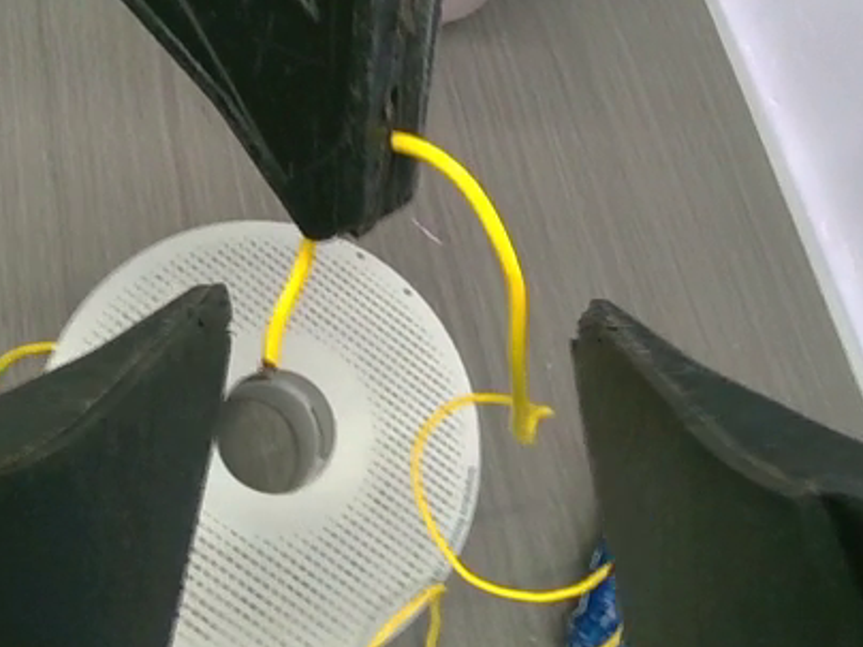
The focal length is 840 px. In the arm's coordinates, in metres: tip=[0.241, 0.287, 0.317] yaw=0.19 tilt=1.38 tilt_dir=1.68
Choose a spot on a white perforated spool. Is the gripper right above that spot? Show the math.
White perforated spool: pixel (297, 575)
Where the gripper would land: (142, 524)
Offset right in the image ≈ 0.056 m
Offset up in the image ≈ -0.024 m
Image right, in the arm's axes = (cos(yaw), sin(yaw)) = (cos(0.19), sin(0.19)) = (0.982, 0.189)
Image up, in the arm's axes = (-sin(yaw), cos(yaw)) = (-0.189, 0.982)
Move = offset right × image right + offset up × image up = 0.056 × (0.982, 0.189) + (-0.024) × (-0.189, 0.982) = (0.060, -0.013) m
Target = tip + move = (0.241, 0.287) + (0.060, -0.013) = (0.301, 0.274) m
Length of the move = √(0.060² + (-0.013)²) = 0.061 m
Lined up (within 0.02 m)? 0.061 ≥ 0.02, so no
